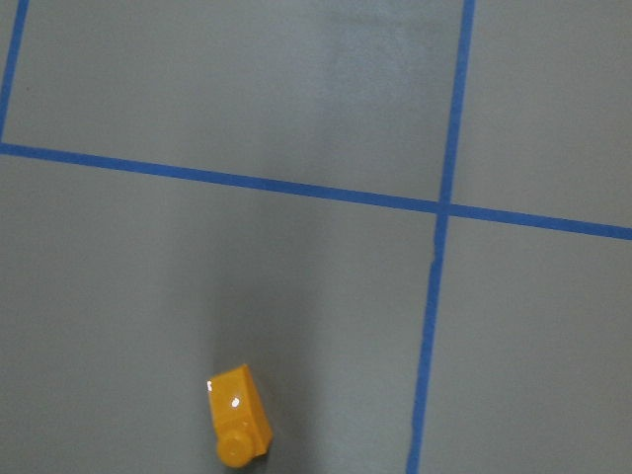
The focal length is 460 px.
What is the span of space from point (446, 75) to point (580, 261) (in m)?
0.19

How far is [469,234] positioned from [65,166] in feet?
1.16

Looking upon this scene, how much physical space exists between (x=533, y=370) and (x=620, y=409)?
7.8cm

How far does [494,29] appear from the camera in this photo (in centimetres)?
39.4

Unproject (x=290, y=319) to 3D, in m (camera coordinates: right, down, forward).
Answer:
(-0.022, 0.071, 0.386)

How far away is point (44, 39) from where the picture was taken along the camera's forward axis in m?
0.40

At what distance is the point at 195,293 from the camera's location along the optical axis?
389 mm

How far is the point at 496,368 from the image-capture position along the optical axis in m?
0.38

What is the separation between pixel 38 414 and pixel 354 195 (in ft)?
1.08

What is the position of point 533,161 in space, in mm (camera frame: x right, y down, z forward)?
(185, -63, 388)

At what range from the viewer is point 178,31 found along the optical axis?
401 mm

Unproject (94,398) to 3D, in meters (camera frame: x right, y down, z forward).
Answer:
(-0.189, 0.139, 0.387)

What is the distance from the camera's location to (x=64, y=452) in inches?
15.17

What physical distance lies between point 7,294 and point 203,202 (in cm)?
18.7

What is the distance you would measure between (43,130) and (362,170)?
0.28 meters

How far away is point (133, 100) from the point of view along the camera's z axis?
0.40 m

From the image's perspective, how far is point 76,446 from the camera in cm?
38.5

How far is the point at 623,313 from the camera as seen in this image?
0.38m
